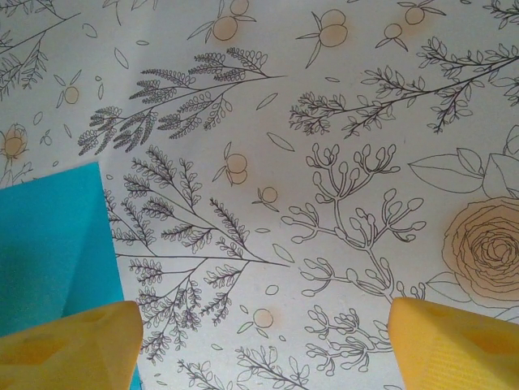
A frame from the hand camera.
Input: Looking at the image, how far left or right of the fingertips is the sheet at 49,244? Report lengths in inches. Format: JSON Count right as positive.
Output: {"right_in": -4.6}
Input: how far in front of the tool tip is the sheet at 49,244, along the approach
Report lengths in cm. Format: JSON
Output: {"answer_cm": 7.6}
